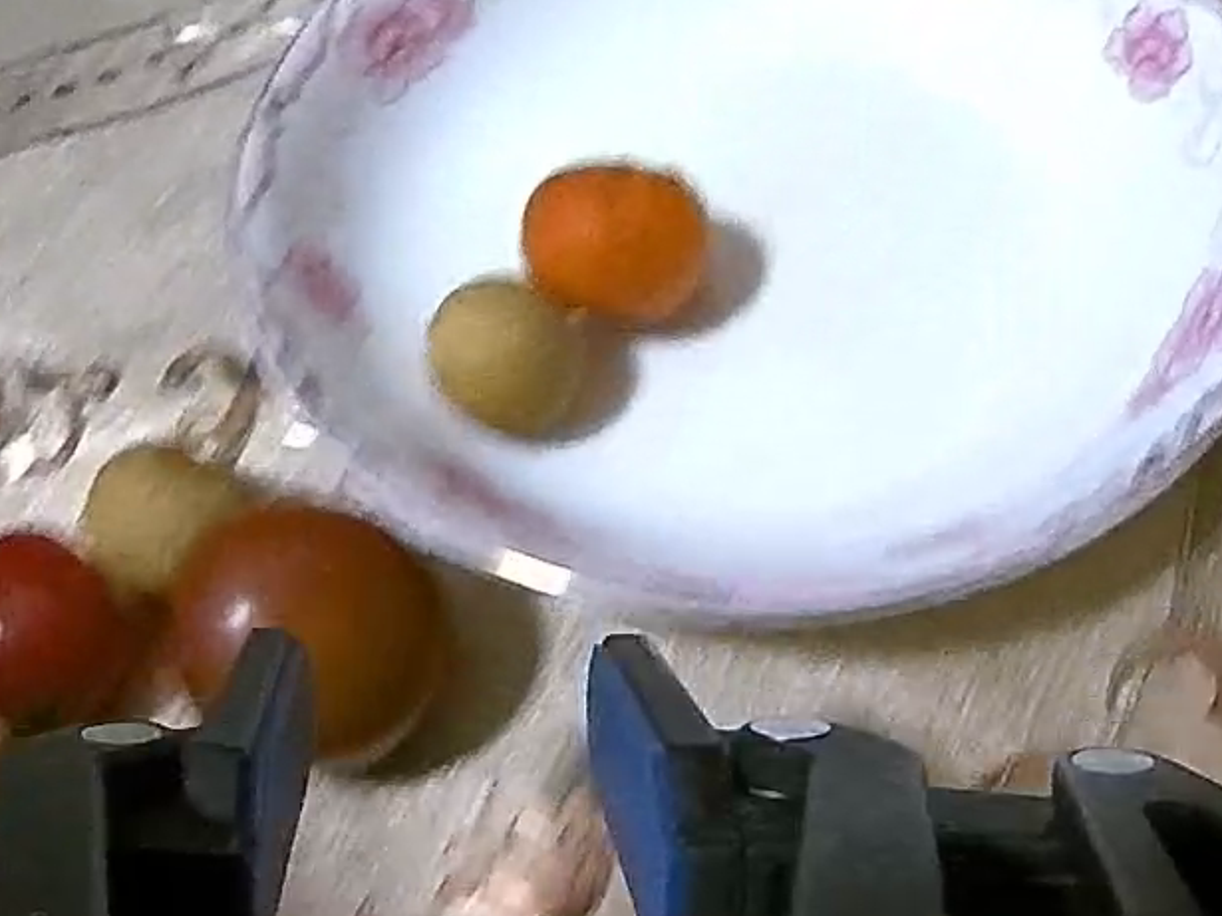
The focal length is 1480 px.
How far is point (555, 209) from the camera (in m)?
0.236
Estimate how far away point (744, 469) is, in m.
0.228
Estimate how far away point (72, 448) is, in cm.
26.3
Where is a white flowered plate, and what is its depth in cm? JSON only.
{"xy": [990, 153], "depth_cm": 25.8}
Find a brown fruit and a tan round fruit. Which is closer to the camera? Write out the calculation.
Brown fruit: pixel (295, 565), depth: about 19.9 cm
Tan round fruit: pixel (150, 503), depth: about 22.7 cm
Compare the depths: 19.9 < 22.7
Closer to the camera: brown fruit
